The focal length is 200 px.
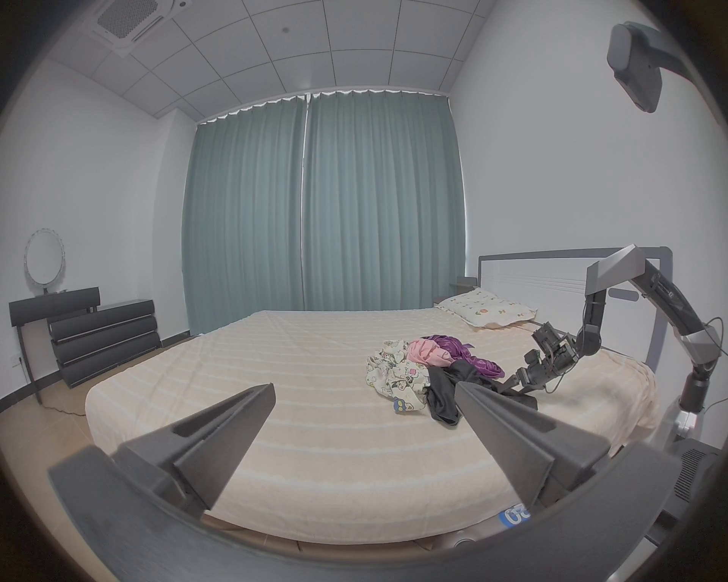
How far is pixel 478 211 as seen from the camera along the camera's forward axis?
1588 mm

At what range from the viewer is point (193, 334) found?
201.9 cm

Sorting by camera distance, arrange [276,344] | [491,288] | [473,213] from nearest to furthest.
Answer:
1. [276,344]
2. [491,288]
3. [473,213]

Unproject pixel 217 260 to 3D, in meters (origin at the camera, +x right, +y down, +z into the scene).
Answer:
(-1.649, -0.341, 1.909)

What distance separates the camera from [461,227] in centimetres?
188.2

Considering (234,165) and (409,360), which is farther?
(234,165)

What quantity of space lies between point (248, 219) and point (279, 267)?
640mm

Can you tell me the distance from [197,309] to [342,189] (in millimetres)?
2215

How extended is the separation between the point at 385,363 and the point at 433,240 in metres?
1.63

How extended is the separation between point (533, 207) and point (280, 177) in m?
2.23

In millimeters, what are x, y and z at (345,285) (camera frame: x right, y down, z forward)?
(-174, -47, 1946)

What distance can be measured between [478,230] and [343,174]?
142.3 centimetres

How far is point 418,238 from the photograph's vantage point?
1899 millimetres

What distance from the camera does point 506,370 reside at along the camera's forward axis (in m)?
0.57

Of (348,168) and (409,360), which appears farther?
(348,168)

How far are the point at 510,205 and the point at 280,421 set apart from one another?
1742 millimetres

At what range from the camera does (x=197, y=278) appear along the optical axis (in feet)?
6.34

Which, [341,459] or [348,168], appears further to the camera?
[348,168]

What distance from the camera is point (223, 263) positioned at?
191.4cm

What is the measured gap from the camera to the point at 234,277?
1.93m

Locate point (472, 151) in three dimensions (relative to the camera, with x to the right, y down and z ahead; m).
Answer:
(1.066, -1.354, 1.513)

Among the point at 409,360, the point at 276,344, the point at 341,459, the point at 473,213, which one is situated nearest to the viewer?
the point at 341,459

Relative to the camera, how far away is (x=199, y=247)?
1887 millimetres
